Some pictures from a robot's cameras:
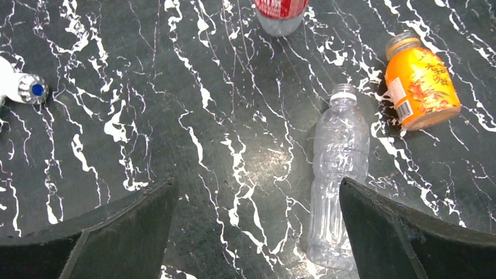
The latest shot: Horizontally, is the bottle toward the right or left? right
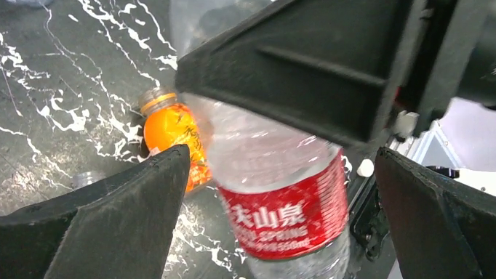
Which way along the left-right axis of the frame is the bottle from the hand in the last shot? left
